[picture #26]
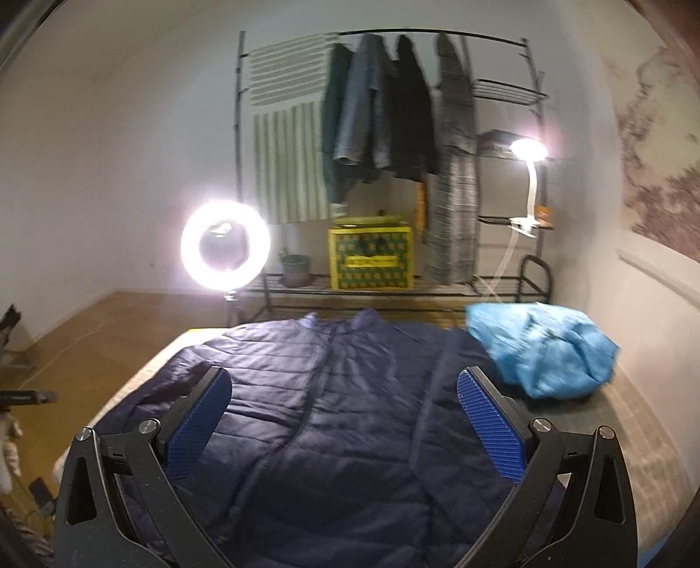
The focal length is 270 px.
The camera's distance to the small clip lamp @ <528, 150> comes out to 67 cm.
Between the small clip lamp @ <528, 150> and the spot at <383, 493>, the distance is 102 cm.
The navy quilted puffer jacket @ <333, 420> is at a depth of 39 cm.
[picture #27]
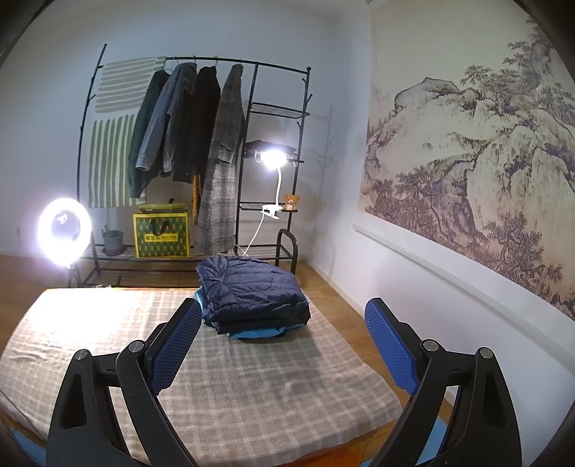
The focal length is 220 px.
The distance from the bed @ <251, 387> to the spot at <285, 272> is 41 cm.
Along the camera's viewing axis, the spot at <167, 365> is 7 cm out.
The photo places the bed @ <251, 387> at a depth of 41 cm.
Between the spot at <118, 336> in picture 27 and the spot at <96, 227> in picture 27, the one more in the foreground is the spot at <118, 336> in picture 27.
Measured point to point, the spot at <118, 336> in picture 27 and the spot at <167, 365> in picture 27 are 62 cm apart.
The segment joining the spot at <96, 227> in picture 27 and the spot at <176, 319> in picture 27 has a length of 152 cm.
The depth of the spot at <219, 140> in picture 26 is 146 cm.
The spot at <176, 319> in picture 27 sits 9 cm from the camera.
